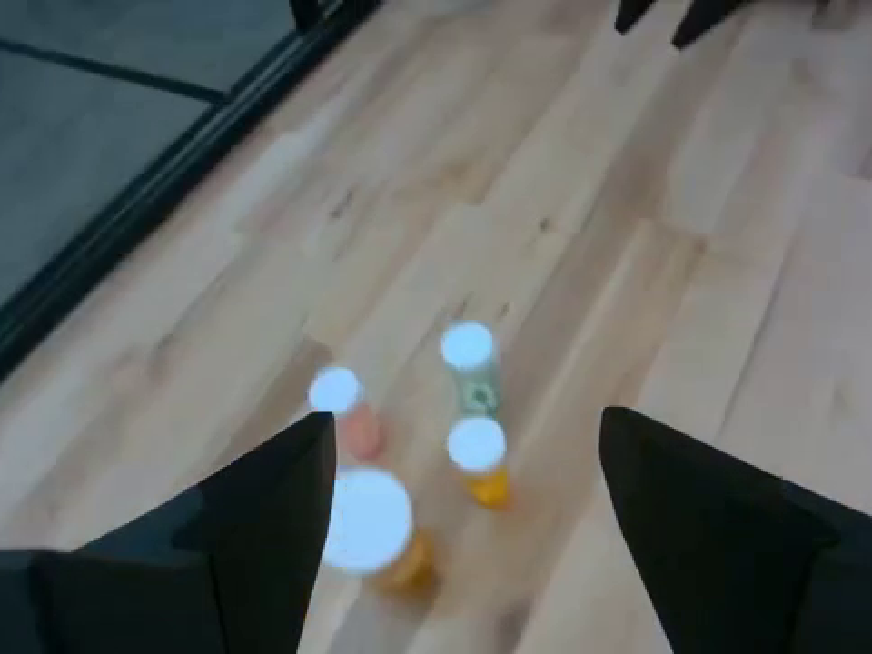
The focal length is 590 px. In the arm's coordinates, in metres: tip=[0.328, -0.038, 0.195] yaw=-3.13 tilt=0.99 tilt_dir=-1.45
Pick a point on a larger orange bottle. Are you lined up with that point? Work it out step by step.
Larger orange bottle: pixel (371, 524)
Spot straight below the gripper: (508, 630)
Error right in the picture ≈ -0.052 m
Error up in the picture ≈ 0.033 m
Picture right, in the arm's axes = (cos(yaw), sin(yaw)) = (cos(-3.13), sin(-3.13)) = (-1.000, -0.012)
Picture up, in the arm's axes = (-sin(yaw), cos(yaw)) = (0.012, -1.000)
Move = error right × picture right + error up × picture up = -0.052 × (-1.000, -0.012) + 0.033 × (0.012, -1.000) = (0.052, -0.032) m
Target = tip + move = (0.328, -0.038) + (0.052, -0.032) = (0.380, -0.070) m
Distance to move = √(0.052² + (-0.032)²) = 0.061 m
Lined up (within 0.02 m)? 0.061 ≥ 0.02, so no
